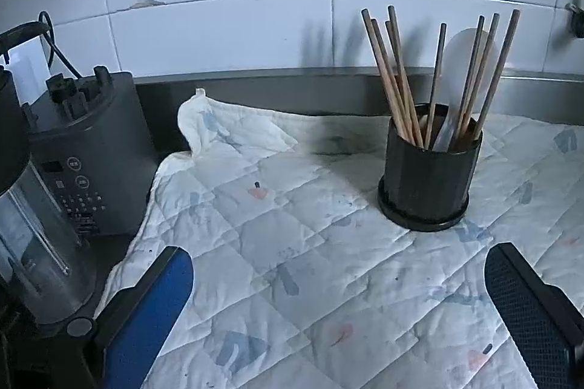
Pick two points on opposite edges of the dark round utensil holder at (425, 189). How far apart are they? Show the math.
Physical size ≈ 9.7 cm
Opposite edges: (384, 171), (468, 188)
Apparent size = √((468 − 384)² + (188 − 171)²) = 86 px
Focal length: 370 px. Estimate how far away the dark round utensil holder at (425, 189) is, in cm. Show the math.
Depth = focal length × physical size ÷ apparent size = 370 × 9.7 ÷ 86 = 41.7 cm
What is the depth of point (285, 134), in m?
0.53
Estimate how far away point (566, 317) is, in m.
0.07
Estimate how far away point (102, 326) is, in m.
0.07
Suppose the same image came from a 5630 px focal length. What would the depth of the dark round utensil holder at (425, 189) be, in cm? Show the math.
Depth = focal length × physical size ÷ apparent size = 5630 × 9.7 ÷ 86 = 635.0 cm
